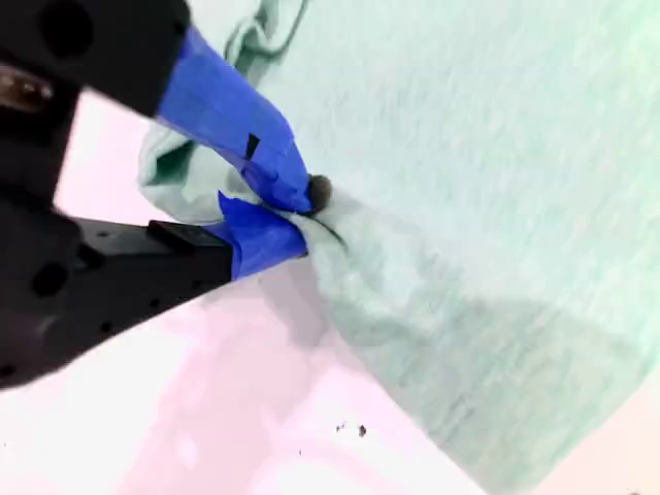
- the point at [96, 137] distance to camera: 22.1cm
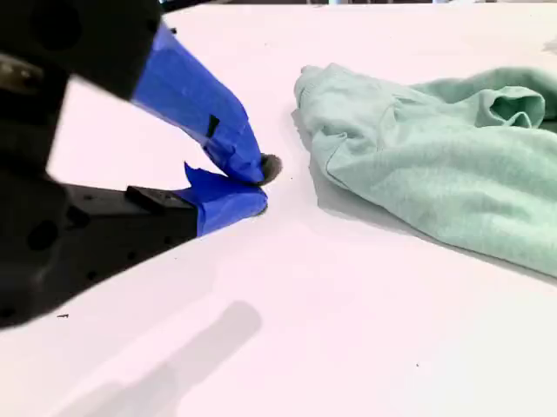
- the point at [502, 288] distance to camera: 13.1cm
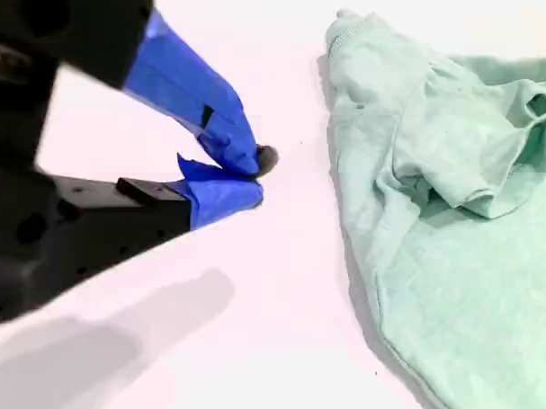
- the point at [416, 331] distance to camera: 12.8cm
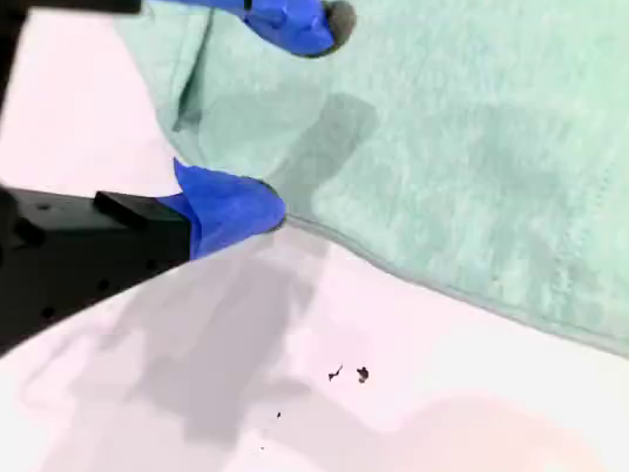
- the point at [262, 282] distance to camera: 15.2cm
